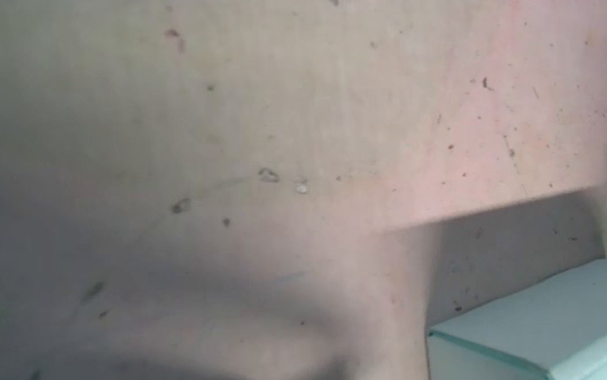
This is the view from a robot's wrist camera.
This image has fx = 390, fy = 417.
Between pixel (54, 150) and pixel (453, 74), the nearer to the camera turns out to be pixel (54, 150).
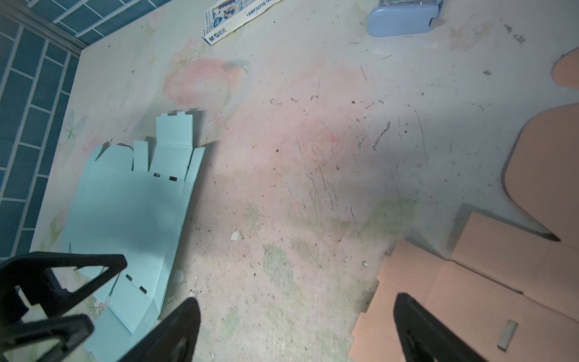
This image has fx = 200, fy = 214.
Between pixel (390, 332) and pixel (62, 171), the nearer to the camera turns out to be pixel (390, 332).
